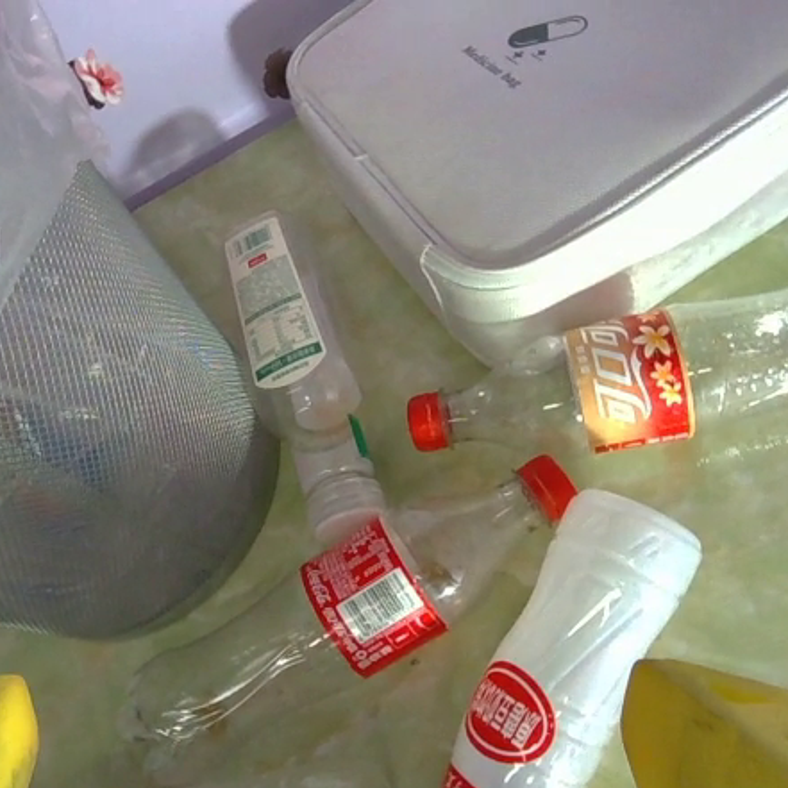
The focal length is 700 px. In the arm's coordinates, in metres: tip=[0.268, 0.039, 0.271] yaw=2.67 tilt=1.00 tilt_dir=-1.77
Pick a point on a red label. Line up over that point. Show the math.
Red label: at (542, 697)
Where the gripper would land: (549, 771)
Error right in the image: about 0.002 m
Error up in the image: about 0.025 m
Image right, in the arm's axes = (cos(yaw), sin(yaw)) = (cos(2.67), sin(2.67)) = (-0.891, 0.454)
Image up, in the arm's axes = (-sin(yaw), cos(yaw)) = (-0.454, -0.891)
Move = error right * image right + error up * image up = 0.002 * (-0.891, 0.454) + 0.025 * (-0.454, -0.891) = (-0.013, -0.021) m
Target = tip + move = (0.268, 0.039) + (-0.013, -0.021) = (0.255, 0.018) m
Distance to move = sqrt((-0.013)^2 + (-0.021)^2) = 0.025 m
Lined up before moving (within 0.02 m)? 0.025 >= 0.02, so no
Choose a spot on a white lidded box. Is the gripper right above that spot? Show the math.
White lidded box: at (578, 143)
Where the gripper would land: (549, 771)
Error right in the image: about 0.066 m
Error up in the image: about 0.262 m
Image right, in the arm's axes = (cos(yaw), sin(yaw)) = (cos(2.67), sin(2.67)) = (-0.891, 0.454)
Image up, in the arm's axes = (-sin(yaw), cos(yaw)) = (-0.454, -0.891)
Move = error right * image right + error up * image up = 0.066 * (-0.891, 0.454) + 0.262 * (-0.454, -0.891) = (-0.178, -0.203) m
Target = tip + move = (0.268, 0.039) + (-0.178, -0.203) = (0.090, -0.164) m
Distance to move = sqrt((-0.178)^2 + (-0.203)^2) = 0.270 m
Lined up (within 0.02 m)? 0.270 >= 0.02, so no
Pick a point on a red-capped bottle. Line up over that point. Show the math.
Red-capped bottle: at (363, 599)
Where the gripper would land: (549, 771)
Error right in the image: about -0.066 m
Error up in the image: about 0.071 m
Image right, in the arm's axes = (cos(yaw), sin(yaw)) = (cos(2.67), sin(2.67)) = (-0.891, 0.454)
Image up, in the arm's axes = (-sin(yaw), cos(yaw)) = (-0.454, -0.891)
Move = error right * image right + error up * image up = -0.066 * (-0.891, 0.454) + 0.071 * (-0.454, -0.891) = (0.027, -0.093) m
Target = tip + move = (0.268, 0.039) + (0.027, -0.093) = (0.295, -0.054) m
Distance to move = sqrt(0.027^2 + (-0.093)^2) = 0.097 m
Lined up before moving (within 0.02 m)? 0.097 >= 0.02, so no
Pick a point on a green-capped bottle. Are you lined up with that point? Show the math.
Green-capped bottle: at (283, 340)
Where the gripper would land: (549, 771)
Error right in the image: about -0.102 m
Error up in the image: about 0.217 m
Image right, in the arm's axes = (cos(yaw), sin(yaw)) = (cos(2.67), sin(2.67)) = (-0.891, 0.454)
Image up, in the arm's axes = (-sin(yaw), cos(yaw)) = (-0.454, -0.891)
Move = error right * image right + error up * image up = -0.102 * (-0.891, 0.454) + 0.217 * (-0.454, -0.891) = (-0.008, -0.240) m
Target = tip + move = (0.268, 0.039) + (-0.008, -0.240) = (0.260, -0.201) m
Distance to move = sqrt((-0.008)^2 + (-0.240)^2) = 0.240 m
Lined up (within 0.02 m)? 0.240 >= 0.02, so no
